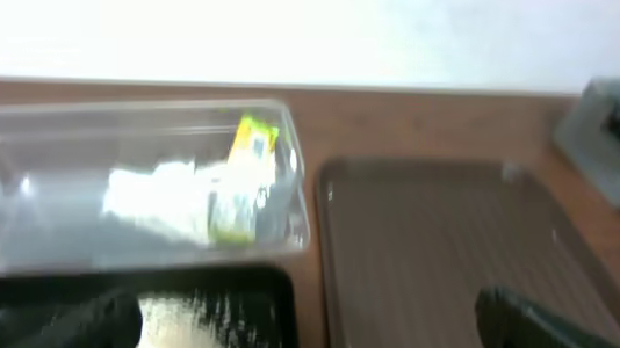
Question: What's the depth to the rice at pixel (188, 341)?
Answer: Close to 31.8 centimetres.

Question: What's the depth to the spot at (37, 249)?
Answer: Close to 36.6 centimetres.

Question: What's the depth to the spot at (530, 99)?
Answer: Close to 67.5 centimetres.

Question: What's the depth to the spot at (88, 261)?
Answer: Close to 36.0 centimetres.

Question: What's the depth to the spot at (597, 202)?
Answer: Close to 49.6 centimetres.

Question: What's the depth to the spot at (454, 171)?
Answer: Close to 51.0 centimetres.

